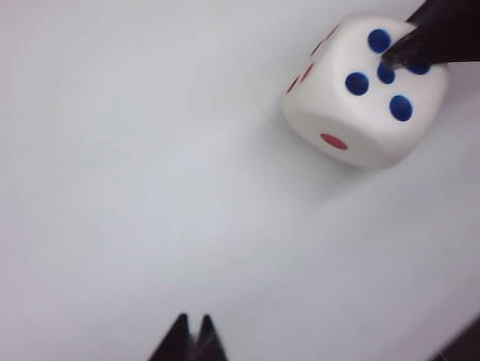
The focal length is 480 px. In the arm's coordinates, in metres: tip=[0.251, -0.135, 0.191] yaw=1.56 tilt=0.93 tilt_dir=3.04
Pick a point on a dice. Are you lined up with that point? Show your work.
Dice: pixel (363, 112)
Spot straight below the gripper: (174, 349)
Error right in the image ≈ 0.103 m
Error up in the image ≈ 0.133 m
Image right, in the arm's axes = (cos(yaw), sin(yaw)) = (cos(1.56), sin(1.56)) = (0.011, 1.000)
Image up, in the arm's axes = (-sin(yaw), cos(yaw)) = (-1.000, 0.011)
Move = error right · image right + error up · image up = 0.103 · (0.011, 1.000) + 0.133 · (-1.000, 0.011) = (-0.132, 0.104) m
Goal = tip + move = (0.251, -0.135) + (-0.132, 0.104) = (0.119, -0.031) m
Length of the move = √((-0.132)² + 0.104²) = 0.168 m
Lined up (within 0.02 m)? 0.168 ≥ 0.02, so no
